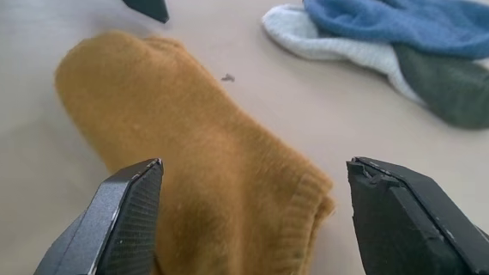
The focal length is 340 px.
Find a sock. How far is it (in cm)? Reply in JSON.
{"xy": [288, 24], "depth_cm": 25.5}
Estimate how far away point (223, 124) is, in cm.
17.1
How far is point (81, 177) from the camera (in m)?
0.163
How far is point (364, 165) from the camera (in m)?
0.095
